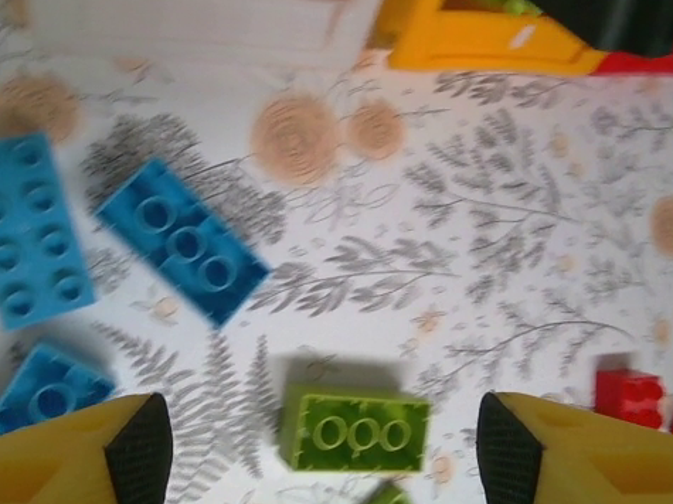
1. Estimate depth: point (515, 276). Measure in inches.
Close to 12.0 inches.
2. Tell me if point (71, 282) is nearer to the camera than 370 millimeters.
Yes
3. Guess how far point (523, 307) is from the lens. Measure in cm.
About 30.7 centimeters from the camera.
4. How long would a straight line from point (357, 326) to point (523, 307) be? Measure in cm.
Roughly 10.2 centimeters in a straight line.
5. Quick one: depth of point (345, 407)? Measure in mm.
The camera is 242 millimeters from point (345, 407).
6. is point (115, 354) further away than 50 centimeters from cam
No
